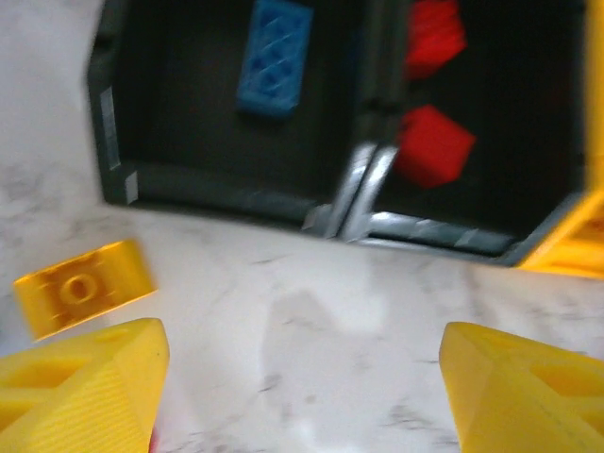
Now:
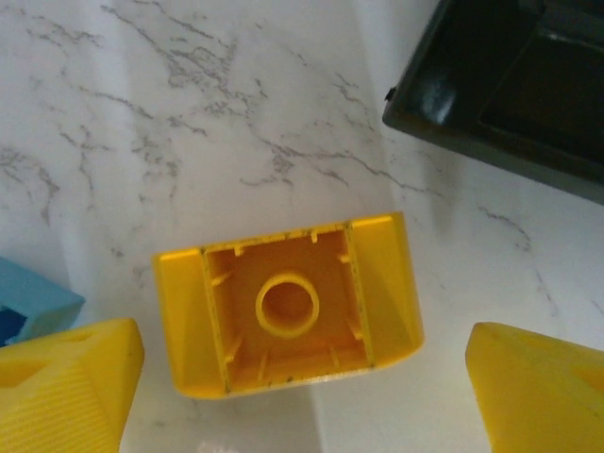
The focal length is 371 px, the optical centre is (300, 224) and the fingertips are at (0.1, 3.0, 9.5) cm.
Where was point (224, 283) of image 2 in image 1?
[47, 286]
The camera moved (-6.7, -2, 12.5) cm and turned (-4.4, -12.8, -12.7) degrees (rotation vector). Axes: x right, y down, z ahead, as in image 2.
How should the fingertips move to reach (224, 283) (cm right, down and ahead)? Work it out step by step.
Match in image 1: (47, 286)
Lens distortion: too large to triangulate
Depth by eye ≈ 8.6 cm
Right of the camera = (x − centre x) × depth / focal length = (224 − 300) × 8.6 / 371 = -1.8 cm
Down from the camera = (y − centre y) × depth / focal length = (283 − 224) × 8.6 / 371 = 1.4 cm
Offset = (right, down, depth) − fingertips = (-1.8, 1.4, 8.6) − (0.1, 3.0, 9.5) = (-1.9, -1.6, -0.9) cm
Would closing now pinch that exact spot? no
